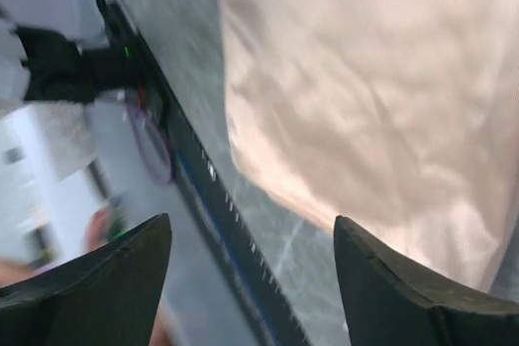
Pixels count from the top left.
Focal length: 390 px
L/R offset to the cloth @ <393, 65> (mm; positive means right) = 76
gripper advance to level with the cloth @ <393, 65> (mm) = 103
